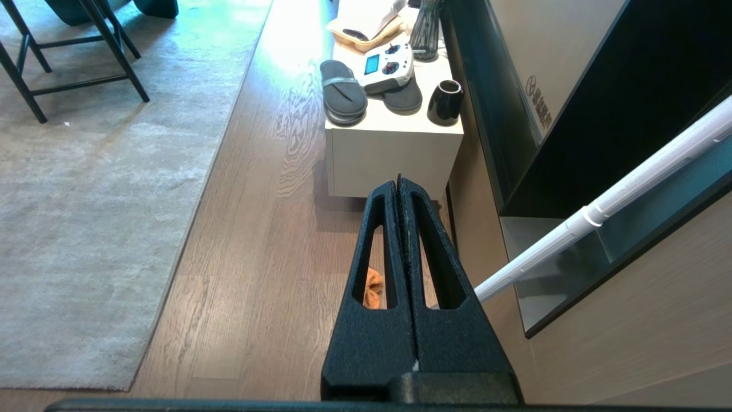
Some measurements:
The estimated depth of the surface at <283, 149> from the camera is one hundred forty-nine centimetres.
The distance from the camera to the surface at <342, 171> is one hundred thirteen centimetres.
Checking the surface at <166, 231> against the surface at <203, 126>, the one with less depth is the surface at <166, 231>.
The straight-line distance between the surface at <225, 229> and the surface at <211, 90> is seventy-nine centimetres.
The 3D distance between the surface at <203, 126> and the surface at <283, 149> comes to thirty-seven centimetres.
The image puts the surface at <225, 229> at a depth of one hundred twenty-five centimetres.
